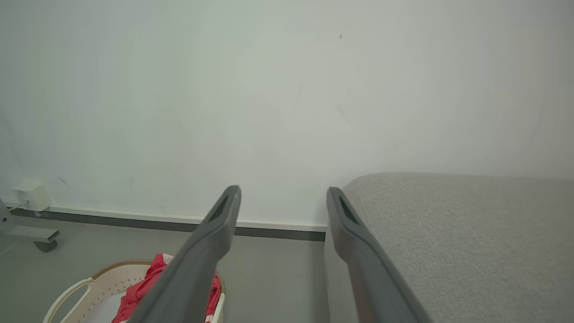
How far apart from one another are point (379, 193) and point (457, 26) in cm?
39.7

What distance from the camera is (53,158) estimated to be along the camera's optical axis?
2.226ft

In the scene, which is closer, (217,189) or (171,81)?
(171,81)

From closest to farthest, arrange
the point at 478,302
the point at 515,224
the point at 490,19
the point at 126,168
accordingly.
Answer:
1. the point at 478,302
2. the point at 515,224
3. the point at 490,19
4. the point at 126,168

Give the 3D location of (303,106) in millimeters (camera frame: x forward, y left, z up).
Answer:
(544, -45, 181)

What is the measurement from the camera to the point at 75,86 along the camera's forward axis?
0.56m

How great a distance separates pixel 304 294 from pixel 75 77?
0.84m

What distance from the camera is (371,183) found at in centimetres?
43.5

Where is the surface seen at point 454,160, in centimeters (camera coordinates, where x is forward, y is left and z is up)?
(57.6, -45.7, 5.0)

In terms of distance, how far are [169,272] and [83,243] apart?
940 millimetres

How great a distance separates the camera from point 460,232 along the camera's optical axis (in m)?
0.28

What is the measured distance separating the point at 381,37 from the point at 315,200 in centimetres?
44.3

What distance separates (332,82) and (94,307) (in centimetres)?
72.1

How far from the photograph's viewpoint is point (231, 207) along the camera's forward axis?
0.09m

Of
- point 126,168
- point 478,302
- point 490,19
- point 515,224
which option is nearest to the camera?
point 478,302

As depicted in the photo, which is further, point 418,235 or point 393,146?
point 393,146

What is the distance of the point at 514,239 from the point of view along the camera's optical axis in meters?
0.26

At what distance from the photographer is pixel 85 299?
0.42 m

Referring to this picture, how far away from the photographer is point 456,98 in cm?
50.2

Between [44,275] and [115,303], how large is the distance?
365 millimetres

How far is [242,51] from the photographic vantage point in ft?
1.63

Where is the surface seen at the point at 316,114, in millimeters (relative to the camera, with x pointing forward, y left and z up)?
(551, -79, 164)

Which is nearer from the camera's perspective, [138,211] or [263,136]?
[263,136]
